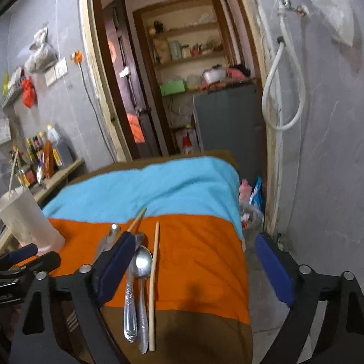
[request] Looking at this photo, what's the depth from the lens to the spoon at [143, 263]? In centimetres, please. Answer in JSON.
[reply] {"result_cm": 19.5}
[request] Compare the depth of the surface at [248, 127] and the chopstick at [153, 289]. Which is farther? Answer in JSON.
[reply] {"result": "surface at [248, 127]"}
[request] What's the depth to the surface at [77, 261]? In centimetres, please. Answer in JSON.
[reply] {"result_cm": 22.0}
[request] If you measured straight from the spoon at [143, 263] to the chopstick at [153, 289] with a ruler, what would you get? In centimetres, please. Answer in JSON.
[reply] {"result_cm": 4.0}
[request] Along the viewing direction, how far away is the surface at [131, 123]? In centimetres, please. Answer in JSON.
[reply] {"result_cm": 137.8}
